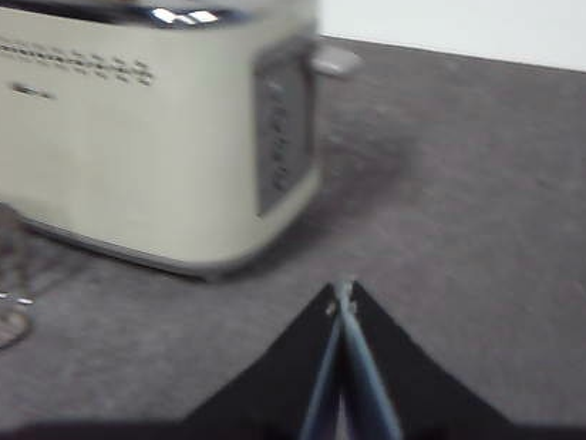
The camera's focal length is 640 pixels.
Operator: How much distance separates the camera from the toaster @ (118, 106)? No need to be exact.
Robot: It's 36 centimetres away.
Operator: So how far away from us is the button @ (334, 60) in this picture? No need to be exact.
Robot: The button @ (334, 60) sits about 39 centimetres away.
Operator: the camera and the point at (84, 60) less than 14 centimetres apart?
Robot: no
Operator: Is the point at (585, 137) more distant from the camera than 100 centimetres?
Robot: no
Operator: What is the Euclidean distance between the toaster @ (118, 106) and the button @ (334, 60)? No need to be exact.
Robot: Somewhere around 13 centimetres.
Operator: Which one's further back, the point at (135, 325) or the point at (107, 432)?
Robot: I'd go with the point at (135, 325).
